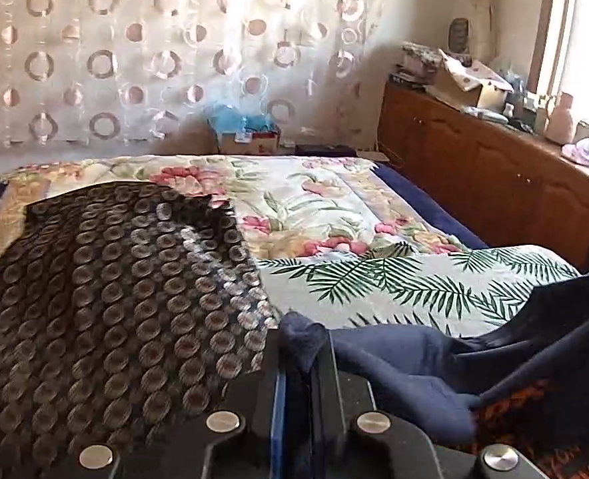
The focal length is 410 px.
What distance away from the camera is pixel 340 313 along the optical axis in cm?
39.5

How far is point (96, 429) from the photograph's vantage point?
0.189 metres

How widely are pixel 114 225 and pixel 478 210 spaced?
173.8 cm

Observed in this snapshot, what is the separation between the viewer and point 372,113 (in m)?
2.315

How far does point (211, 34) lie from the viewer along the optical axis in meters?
1.799

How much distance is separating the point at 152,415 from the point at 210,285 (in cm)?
11.3

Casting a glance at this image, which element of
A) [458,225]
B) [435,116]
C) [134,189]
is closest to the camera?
[134,189]

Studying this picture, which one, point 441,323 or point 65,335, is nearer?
point 65,335

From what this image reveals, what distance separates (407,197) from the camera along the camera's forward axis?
1.397 metres

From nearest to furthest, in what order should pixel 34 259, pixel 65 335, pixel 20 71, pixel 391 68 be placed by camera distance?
pixel 65 335 → pixel 34 259 → pixel 20 71 → pixel 391 68

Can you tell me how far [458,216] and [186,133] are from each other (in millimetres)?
1401

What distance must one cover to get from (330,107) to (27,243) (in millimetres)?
2072

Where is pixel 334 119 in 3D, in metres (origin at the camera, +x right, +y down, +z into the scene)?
(0.224, -0.669, 2.236)

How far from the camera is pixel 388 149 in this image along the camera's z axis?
7.673ft

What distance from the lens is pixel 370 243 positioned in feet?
3.472

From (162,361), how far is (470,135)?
72.32 inches

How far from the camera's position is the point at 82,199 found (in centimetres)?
36.8

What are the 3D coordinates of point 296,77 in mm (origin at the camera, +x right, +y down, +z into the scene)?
(7, -847, 2051)

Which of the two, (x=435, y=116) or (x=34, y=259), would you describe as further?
(x=435, y=116)

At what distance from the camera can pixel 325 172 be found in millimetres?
1481

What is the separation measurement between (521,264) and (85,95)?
1907 mm

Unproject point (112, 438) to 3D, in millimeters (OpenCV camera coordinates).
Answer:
(-98, 106, 187)

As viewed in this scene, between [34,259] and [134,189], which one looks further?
[134,189]
